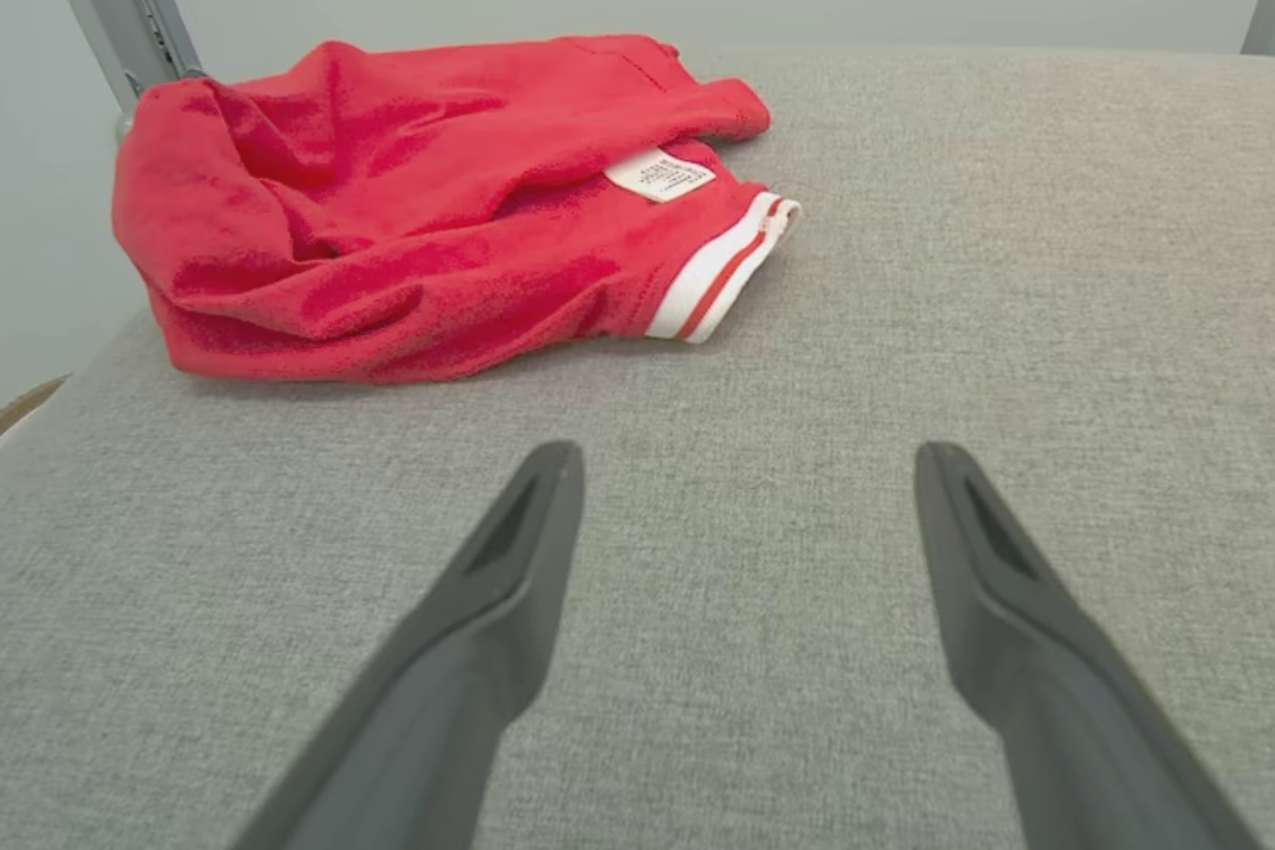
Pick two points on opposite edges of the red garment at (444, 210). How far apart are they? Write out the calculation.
True span ≈ 19.6 cm
Endpoints: (114, 217), (792, 203)
Apparent span = √((792 - 114)² + (217 - 203)²) = 678 px
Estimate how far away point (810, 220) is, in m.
0.291
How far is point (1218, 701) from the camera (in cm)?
16.9
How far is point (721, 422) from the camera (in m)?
0.224
